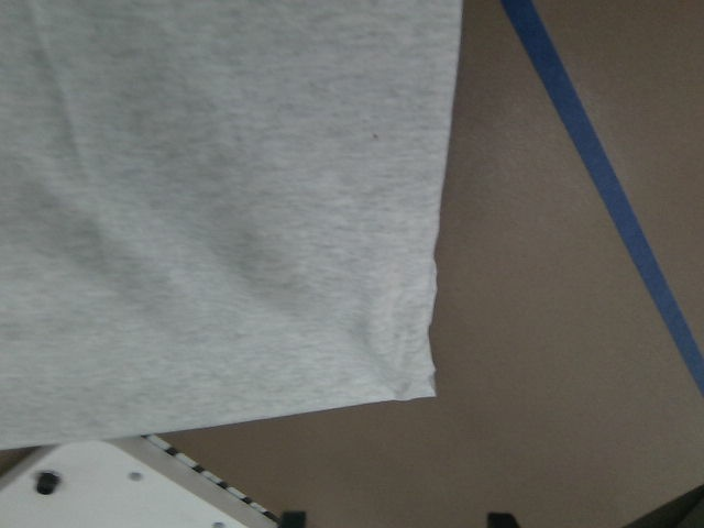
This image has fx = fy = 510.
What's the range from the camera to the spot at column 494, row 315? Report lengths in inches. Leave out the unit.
10.1

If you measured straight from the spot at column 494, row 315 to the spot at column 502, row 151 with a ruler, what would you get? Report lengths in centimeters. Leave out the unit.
8.3

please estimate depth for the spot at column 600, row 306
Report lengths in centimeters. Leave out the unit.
25.8

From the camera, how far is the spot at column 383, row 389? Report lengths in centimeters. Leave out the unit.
24.4

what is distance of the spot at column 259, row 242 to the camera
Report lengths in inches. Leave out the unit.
7.8

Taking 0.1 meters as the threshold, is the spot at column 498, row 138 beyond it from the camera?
yes

